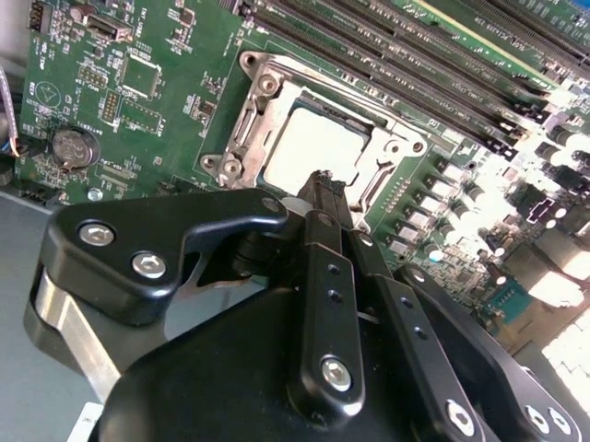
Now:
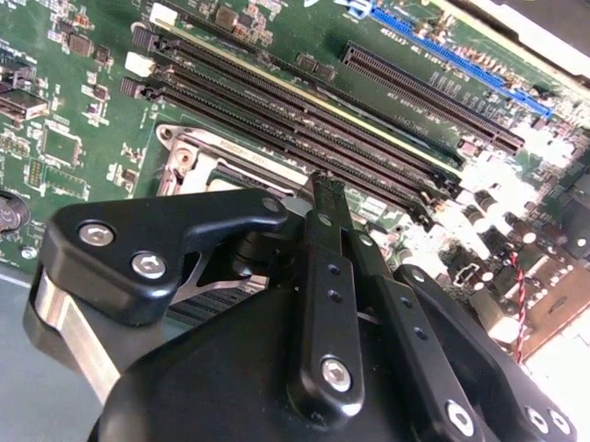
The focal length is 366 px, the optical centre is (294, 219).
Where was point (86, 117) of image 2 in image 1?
[169, 44]
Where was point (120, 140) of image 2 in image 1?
[201, 69]
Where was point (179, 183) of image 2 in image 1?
[259, 114]
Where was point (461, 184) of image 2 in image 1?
[545, 109]
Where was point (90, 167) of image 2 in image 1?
[168, 99]
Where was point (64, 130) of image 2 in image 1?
[145, 58]
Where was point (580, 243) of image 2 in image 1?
out of view
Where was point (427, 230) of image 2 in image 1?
[508, 159]
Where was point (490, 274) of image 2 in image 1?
[564, 211]
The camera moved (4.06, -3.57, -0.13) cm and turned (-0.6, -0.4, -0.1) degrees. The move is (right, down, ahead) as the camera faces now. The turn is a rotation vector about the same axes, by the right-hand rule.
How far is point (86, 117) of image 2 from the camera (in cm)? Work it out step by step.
Same point in image 1: (169, 44)
Lens distortion: small
Without the rotation = (169, 44) rotated by (0.6, 0.4, 0.1) degrees = (172, 39)
Parallax in x = 172 - 86 = 86 px
Pixels from centre = 172 - 294 = -122 px
Depth = (focal length · move right - pixels from centre · move ahead) / parallax = (366 · 4.06 - (-122) · (-0.13)) / 86 = (1485.96 - 15.86) / 86 = 1470.1 / 86 = 17.1 cm
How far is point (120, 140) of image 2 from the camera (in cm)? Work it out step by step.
Same point in image 1: (201, 69)
Lens distortion: small
Without the rotation = (201, 69) rotated by (0.6, 0.4, 0.1) degrees = (204, 65)
Parallax in x = 204 - 120 = 84 px
Pixels from centre = 204 - 294 = -90 px
Depth = (focal length · move right - pixels from centre · move ahead) / parallax = (366 · 4.06 - (-90) · (-0.13)) / 84 = (1485.96 - 11.7) / 84 = 1474.26 / 84 = 17.6 cm
